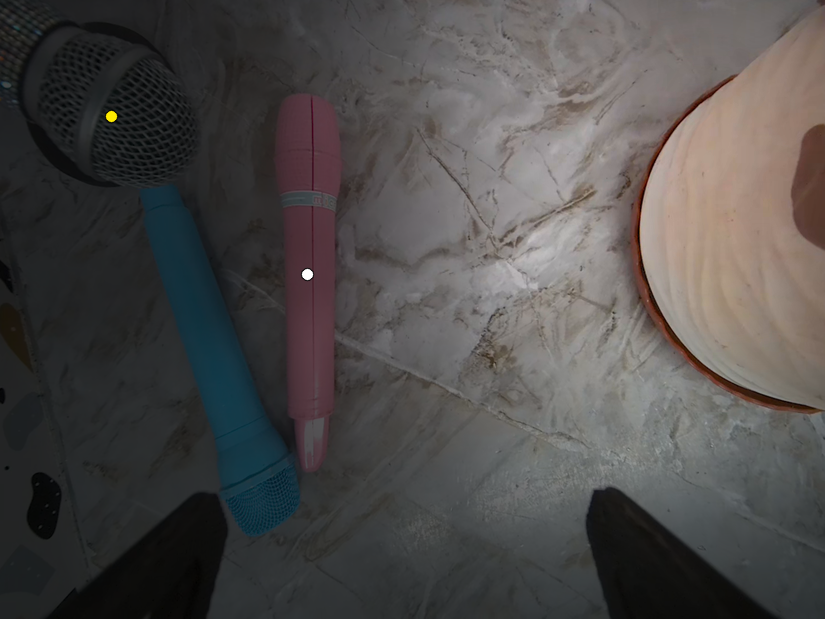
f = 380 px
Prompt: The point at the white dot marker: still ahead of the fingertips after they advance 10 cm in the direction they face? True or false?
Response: True

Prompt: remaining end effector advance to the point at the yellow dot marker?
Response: Close to 8.2 cm.

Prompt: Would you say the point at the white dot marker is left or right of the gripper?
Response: The answer is left.

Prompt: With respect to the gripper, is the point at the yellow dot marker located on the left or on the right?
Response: Left, no doubt.

